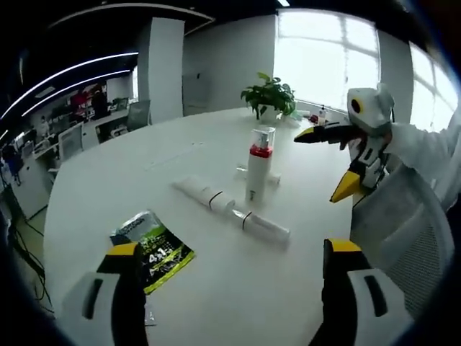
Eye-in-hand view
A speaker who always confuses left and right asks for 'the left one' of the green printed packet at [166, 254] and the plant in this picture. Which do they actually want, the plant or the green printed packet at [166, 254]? the plant
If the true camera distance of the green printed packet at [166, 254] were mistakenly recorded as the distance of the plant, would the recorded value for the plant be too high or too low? too low
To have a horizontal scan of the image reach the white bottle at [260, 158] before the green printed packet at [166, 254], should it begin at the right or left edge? right
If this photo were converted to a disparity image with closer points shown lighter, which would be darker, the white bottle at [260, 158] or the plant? the plant
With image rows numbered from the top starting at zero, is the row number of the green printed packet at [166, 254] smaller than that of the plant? no
